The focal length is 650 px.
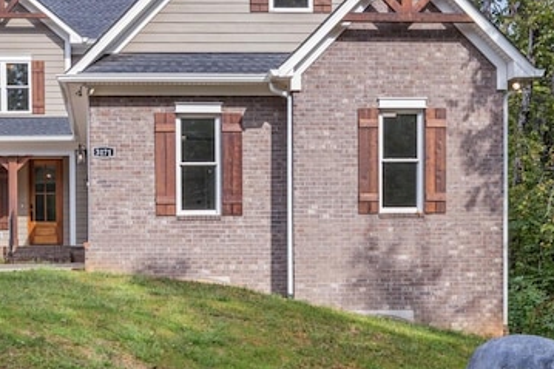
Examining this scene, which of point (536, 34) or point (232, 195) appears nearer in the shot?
point (232, 195)

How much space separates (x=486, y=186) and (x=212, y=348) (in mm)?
5821

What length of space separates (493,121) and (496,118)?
70 millimetres

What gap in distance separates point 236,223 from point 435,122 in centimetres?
358

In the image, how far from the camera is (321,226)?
10.6m

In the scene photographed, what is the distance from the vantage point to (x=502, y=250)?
11060 millimetres

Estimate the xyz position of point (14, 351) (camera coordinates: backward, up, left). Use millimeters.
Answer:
(-6008, -1581, 2477)

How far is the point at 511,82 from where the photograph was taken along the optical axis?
11275 millimetres

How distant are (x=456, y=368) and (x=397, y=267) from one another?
3049mm

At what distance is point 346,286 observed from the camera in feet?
35.2

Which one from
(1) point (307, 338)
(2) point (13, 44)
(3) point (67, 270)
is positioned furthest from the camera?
(2) point (13, 44)

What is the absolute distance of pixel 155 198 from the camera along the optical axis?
35.1 feet

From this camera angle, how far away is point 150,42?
11.4 m

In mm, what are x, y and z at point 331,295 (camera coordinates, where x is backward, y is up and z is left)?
(-10726, -1762, -834)

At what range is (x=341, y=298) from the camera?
10743 mm

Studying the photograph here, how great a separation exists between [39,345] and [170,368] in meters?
1.30

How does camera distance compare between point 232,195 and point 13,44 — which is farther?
point 13,44

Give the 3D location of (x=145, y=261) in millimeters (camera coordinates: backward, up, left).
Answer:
(-10742, -1284, 2184)

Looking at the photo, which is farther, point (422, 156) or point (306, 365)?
point (422, 156)

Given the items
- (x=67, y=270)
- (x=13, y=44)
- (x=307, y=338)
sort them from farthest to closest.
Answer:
(x=13, y=44)
(x=67, y=270)
(x=307, y=338)

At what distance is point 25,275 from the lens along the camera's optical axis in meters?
9.64

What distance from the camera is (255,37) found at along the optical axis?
11.8 metres

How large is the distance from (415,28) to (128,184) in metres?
5.30
